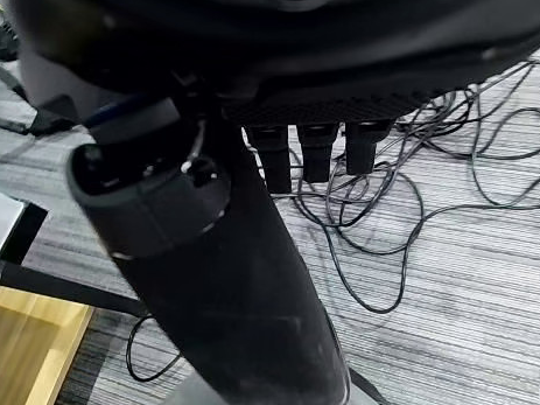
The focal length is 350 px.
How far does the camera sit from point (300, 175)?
611mm

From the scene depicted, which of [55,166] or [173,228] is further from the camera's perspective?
[55,166]

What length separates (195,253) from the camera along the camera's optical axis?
0.070 m

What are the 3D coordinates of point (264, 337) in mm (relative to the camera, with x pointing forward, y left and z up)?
(83, 1, -32)

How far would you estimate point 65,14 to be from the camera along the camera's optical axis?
4.8cm

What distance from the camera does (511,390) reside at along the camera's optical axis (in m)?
0.430

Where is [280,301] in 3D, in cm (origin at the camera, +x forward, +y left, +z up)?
(8.2, -0.2, -2.3)

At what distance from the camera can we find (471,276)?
0.494 m

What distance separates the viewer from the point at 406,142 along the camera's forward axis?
59.4 cm

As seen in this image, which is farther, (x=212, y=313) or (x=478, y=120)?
(x=478, y=120)

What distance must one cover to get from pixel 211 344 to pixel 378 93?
0.210 feet

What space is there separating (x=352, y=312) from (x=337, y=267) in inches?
2.67

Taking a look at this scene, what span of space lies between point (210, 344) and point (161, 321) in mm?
13

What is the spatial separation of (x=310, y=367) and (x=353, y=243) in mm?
467

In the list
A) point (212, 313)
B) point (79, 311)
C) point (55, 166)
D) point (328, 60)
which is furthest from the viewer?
point (55, 166)

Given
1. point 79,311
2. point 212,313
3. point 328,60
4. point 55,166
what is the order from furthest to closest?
1. point 55,166
2. point 79,311
3. point 212,313
4. point 328,60

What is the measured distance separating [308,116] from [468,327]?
0.511 meters

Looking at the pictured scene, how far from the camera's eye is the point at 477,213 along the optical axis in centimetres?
52.6

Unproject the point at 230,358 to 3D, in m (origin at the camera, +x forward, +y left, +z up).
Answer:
(0.084, 0.010, -0.037)

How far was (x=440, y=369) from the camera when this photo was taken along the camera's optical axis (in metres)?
0.456

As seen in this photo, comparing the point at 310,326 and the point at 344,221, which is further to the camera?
the point at 344,221

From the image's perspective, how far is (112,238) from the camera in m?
0.065

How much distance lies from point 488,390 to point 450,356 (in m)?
0.054
